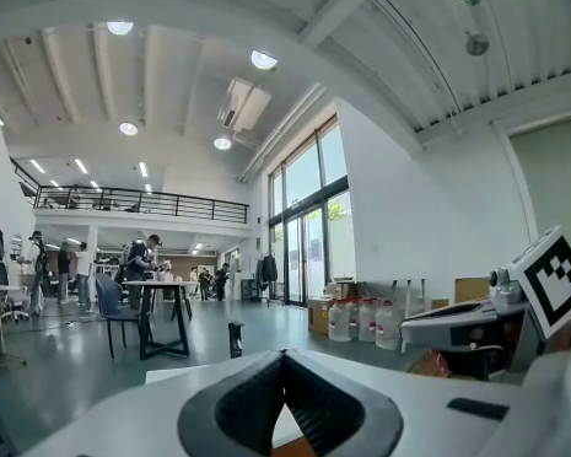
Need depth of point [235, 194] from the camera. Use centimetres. 692.4 centimetres
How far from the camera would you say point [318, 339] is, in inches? 80.3 inches
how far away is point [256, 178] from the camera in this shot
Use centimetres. 669.3 centimetres
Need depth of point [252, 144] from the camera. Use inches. 226.6 inches
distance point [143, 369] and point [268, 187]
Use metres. 5.886 metres
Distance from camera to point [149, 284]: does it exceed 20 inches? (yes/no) yes
